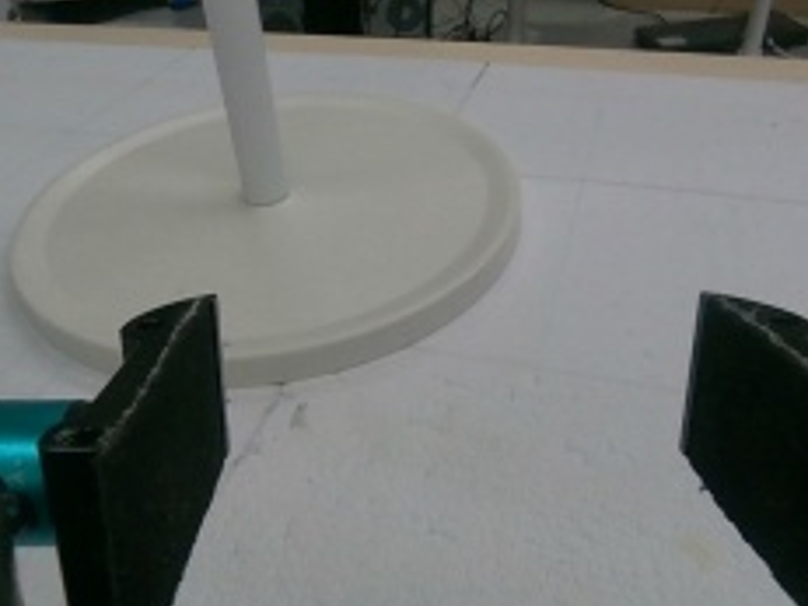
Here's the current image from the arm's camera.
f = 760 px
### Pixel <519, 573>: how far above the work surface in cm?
around 0.0 cm

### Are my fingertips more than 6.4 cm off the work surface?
yes

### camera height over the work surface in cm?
around 16.6 cm

